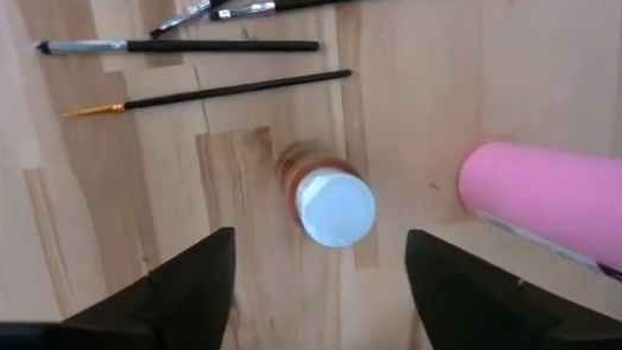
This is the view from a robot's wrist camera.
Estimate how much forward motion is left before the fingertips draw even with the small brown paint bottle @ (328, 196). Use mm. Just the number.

28

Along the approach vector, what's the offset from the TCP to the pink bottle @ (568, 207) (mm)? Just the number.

48

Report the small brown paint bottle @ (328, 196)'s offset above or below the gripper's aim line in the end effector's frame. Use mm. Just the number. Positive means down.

-7

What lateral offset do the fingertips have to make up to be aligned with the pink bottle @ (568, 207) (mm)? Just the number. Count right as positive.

106

